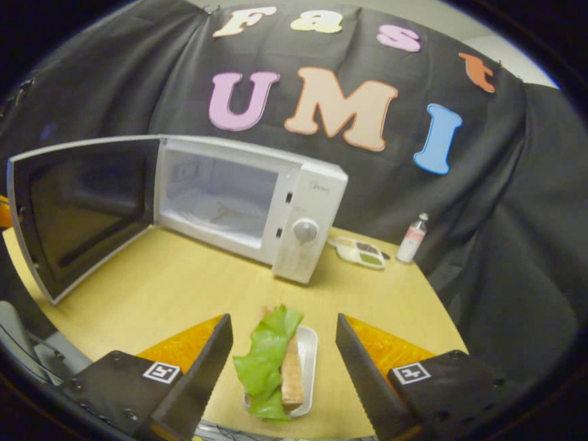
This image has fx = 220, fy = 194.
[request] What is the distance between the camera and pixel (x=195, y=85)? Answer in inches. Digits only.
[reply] 26.6
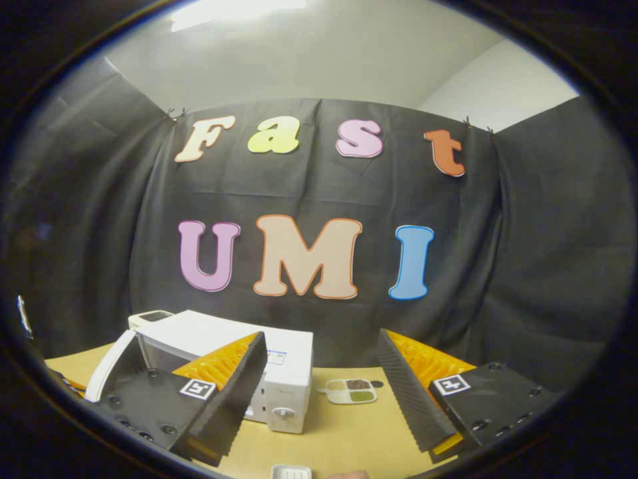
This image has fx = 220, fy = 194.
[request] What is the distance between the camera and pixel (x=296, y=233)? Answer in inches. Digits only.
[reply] 28.6
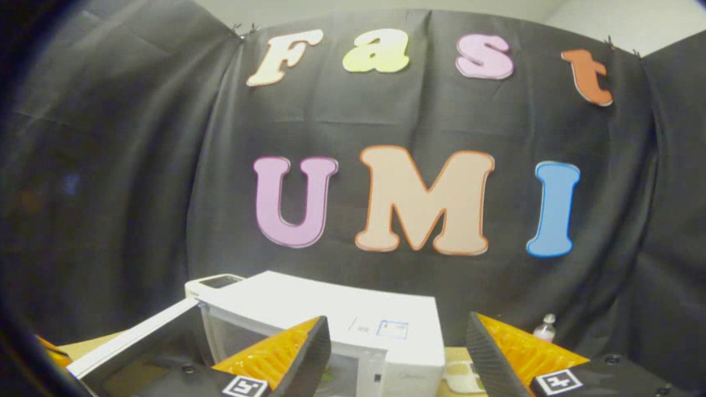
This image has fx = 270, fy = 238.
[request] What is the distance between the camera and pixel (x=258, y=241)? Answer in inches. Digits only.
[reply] 31.8
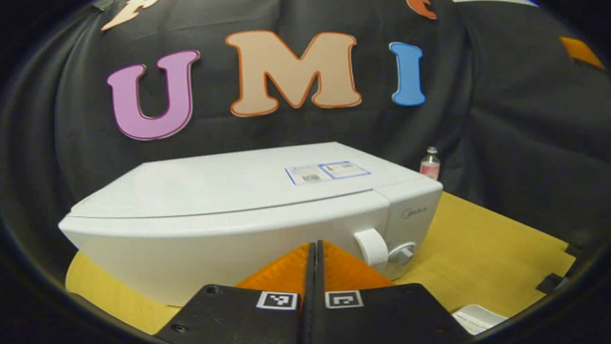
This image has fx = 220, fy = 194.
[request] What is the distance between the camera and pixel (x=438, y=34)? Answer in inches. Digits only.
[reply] 23.1
